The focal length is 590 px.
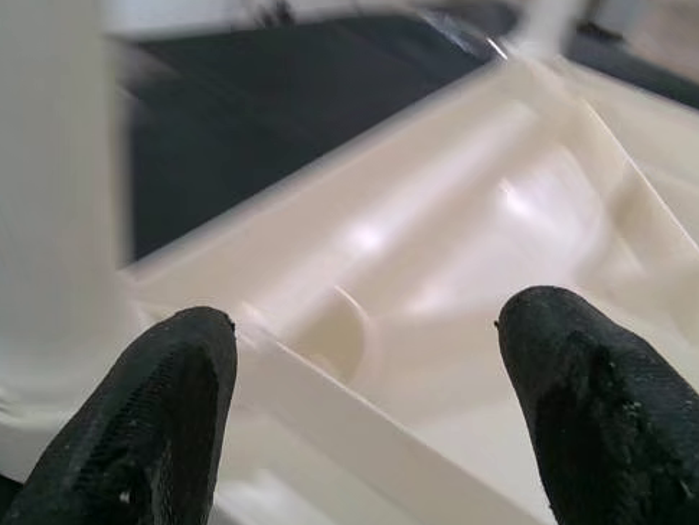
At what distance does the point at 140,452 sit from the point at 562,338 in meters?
0.06

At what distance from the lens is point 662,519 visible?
6.2cm

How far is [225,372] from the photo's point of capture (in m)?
0.09

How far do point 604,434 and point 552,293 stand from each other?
31mm

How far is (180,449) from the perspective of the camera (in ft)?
0.24

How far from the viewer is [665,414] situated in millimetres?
64

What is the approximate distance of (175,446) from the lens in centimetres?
7.1

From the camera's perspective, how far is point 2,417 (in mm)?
165

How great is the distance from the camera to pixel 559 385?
0.261 ft

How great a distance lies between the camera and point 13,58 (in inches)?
4.52

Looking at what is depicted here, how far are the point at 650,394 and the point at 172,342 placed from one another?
59 mm

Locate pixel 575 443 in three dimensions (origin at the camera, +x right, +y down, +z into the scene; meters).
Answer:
(0.029, 0.023, 0.076)

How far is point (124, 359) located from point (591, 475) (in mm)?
61

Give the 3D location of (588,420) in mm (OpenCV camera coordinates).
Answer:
(29, 19, 72)

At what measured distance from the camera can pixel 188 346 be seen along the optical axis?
8.0cm

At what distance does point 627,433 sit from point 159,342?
5.8 cm

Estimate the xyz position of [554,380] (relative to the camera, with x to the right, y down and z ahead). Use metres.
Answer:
(0.028, 0.016, 0.081)
